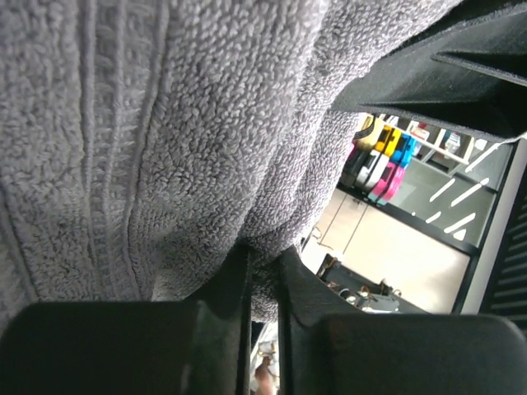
### How far does the camera sit from the large plain grey terry towel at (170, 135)? No need to be exact.
0.09 meters.

### Would you say the large plain grey terry towel is left or right of the gripper?
Left.

